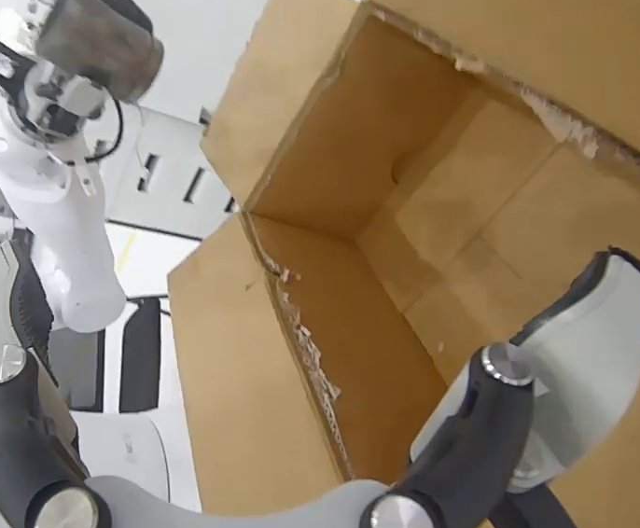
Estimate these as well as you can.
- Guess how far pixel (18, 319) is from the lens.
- I'd estimate 8.7 centimeters.
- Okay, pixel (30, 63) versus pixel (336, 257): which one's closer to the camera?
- That would be pixel (30, 63).
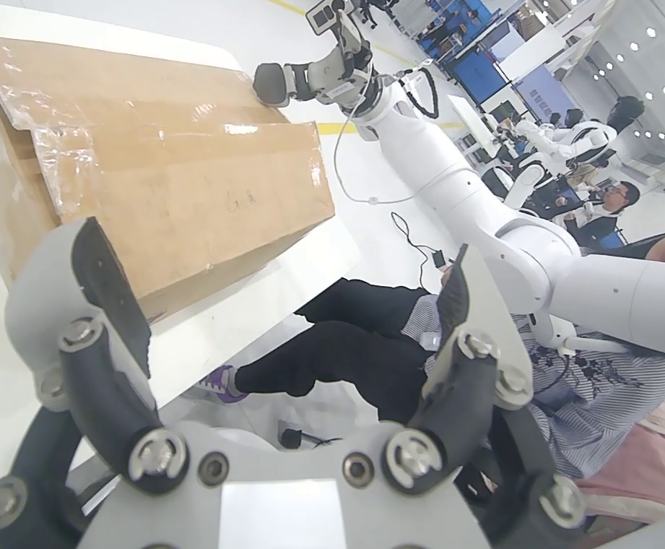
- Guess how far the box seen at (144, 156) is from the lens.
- I'd estimate 25.1 centimeters.
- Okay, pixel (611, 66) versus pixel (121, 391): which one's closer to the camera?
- That would be pixel (121, 391).
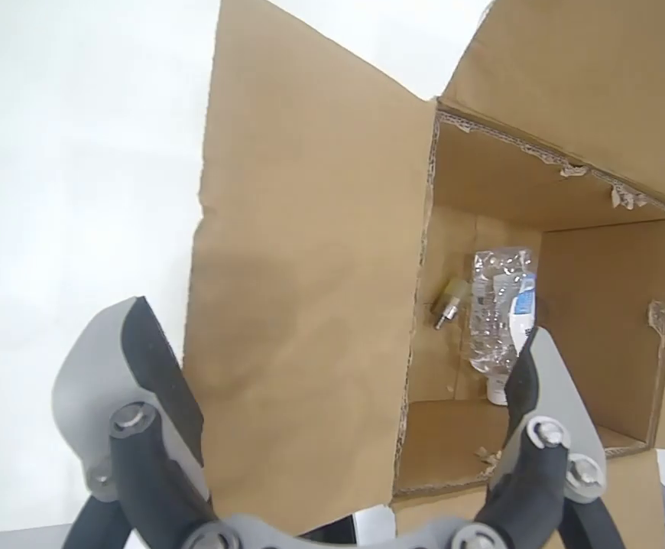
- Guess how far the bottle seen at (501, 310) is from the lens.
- I'd estimate 38.2 centimeters.
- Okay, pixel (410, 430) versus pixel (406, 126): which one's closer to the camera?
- That would be pixel (406, 126).
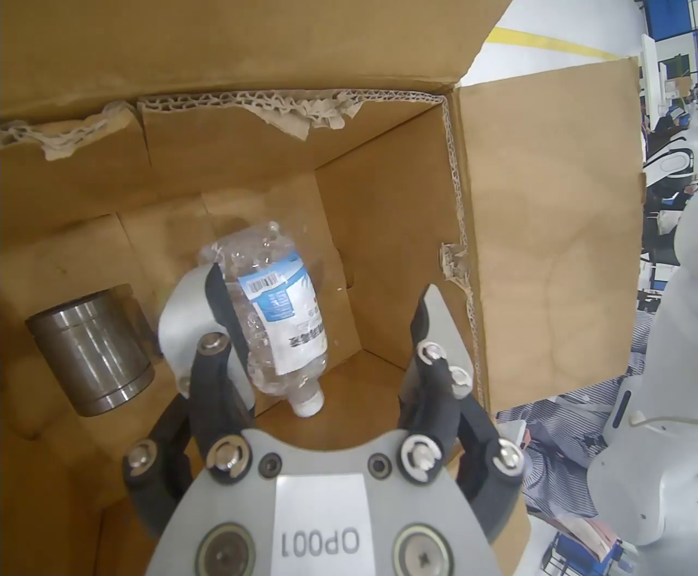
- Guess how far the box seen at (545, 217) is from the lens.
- I'd estimate 15.7 centimeters.
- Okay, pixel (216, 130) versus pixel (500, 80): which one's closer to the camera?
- That would be pixel (216, 130).
